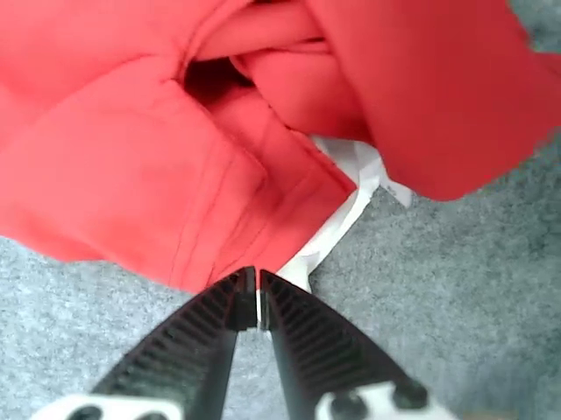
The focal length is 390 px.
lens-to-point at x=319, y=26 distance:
3.9in
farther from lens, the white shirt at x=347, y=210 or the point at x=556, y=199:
the point at x=556, y=199
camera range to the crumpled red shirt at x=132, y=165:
5.0in
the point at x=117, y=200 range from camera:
5.5in
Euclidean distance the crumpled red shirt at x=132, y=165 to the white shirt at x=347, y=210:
3.0in
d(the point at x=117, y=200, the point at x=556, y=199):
7.7in
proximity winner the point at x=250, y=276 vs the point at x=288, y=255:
the point at x=250, y=276
